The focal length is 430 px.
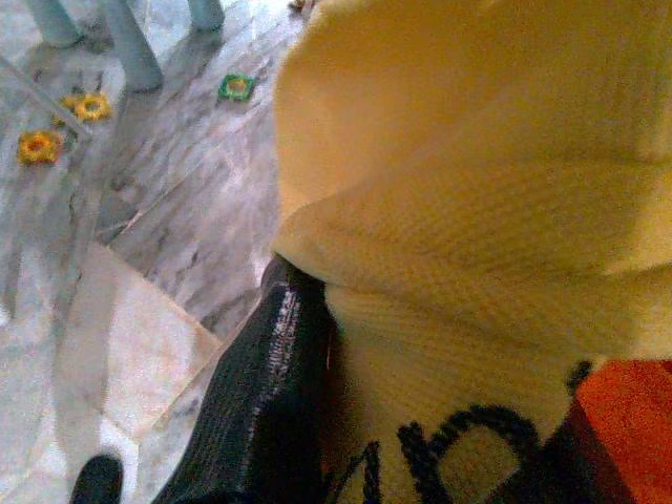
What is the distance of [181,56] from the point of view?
1057 millimetres

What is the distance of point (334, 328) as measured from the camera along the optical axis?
0.214ft

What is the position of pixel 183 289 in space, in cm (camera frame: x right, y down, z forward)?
(-29.0, 7.8, 80.6)

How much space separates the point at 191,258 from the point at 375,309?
0.826m

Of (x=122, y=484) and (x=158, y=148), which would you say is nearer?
(x=122, y=484)

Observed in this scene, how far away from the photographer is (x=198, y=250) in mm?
840

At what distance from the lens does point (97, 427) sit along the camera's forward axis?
2.302ft

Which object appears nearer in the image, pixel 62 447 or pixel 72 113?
pixel 62 447

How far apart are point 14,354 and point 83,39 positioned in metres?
0.776

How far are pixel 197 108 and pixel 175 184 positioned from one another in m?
0.210

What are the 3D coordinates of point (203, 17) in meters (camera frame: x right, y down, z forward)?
(-0.336, -0.581, 1.066)

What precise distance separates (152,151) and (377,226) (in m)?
0.987

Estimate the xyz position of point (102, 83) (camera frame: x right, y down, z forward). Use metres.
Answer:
(-0.554, -0.390, 1.002)

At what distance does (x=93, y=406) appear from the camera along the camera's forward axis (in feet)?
2.345

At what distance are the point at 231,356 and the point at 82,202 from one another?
96.2 centimetres

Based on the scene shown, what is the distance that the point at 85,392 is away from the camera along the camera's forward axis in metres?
0.724

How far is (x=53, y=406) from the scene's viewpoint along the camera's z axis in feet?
2.337

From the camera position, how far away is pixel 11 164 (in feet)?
2.940

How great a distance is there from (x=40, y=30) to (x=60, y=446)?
93.7cm

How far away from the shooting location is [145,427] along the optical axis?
704 millimetres
